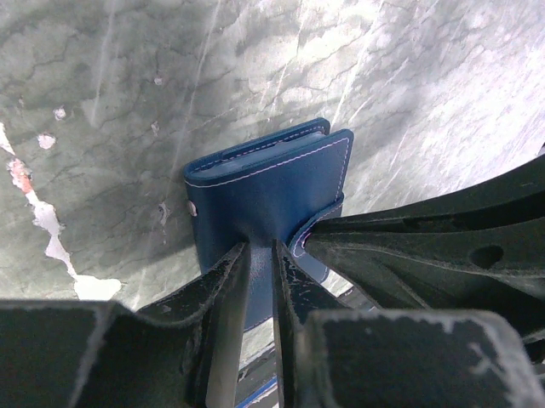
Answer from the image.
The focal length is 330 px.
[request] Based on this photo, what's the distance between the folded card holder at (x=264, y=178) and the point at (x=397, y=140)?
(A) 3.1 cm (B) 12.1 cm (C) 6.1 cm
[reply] B
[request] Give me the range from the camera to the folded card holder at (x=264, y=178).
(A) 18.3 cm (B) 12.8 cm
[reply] B
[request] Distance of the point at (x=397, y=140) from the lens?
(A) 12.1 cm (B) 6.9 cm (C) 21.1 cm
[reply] C
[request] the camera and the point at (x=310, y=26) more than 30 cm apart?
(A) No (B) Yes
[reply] A
